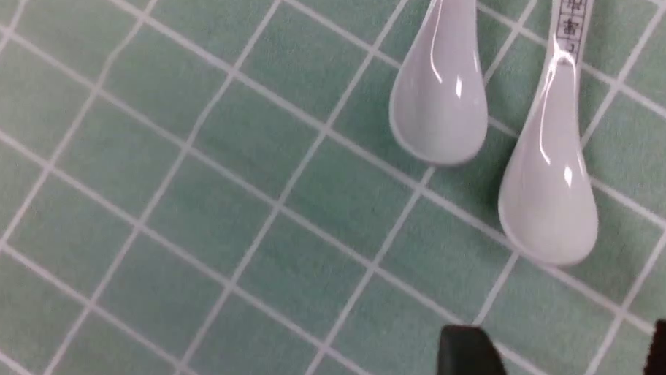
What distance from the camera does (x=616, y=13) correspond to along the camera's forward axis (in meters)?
0.289

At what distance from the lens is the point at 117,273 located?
0.954 feet

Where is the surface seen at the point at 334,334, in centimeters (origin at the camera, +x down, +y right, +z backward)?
(6.3, 0.0, -28.3)

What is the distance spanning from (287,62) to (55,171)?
0.115 meters

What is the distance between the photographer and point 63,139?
298 mm

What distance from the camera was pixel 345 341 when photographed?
0.928 ft

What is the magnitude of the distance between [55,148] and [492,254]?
0.198 meters

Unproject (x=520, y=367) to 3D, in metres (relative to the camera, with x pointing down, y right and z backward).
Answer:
(0.075, 0.078, -0.278)

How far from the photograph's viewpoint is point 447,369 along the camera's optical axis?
10.0 centimetres

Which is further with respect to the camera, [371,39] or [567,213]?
[371,39]

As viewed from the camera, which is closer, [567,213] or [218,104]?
[567,213]

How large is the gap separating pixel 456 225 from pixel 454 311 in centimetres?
3.6

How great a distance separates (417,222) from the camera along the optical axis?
28.5cm

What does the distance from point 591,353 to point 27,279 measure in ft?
0.803

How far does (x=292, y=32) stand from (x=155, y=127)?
7.4cm

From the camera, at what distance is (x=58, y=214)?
295mm

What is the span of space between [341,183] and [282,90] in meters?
0.049

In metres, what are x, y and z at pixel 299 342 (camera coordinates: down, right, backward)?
(0.067, -0.014, -0.284)

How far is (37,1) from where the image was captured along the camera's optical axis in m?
0.304

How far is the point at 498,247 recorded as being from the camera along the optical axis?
28.3 cm

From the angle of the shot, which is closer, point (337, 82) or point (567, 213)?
point (567, 213)
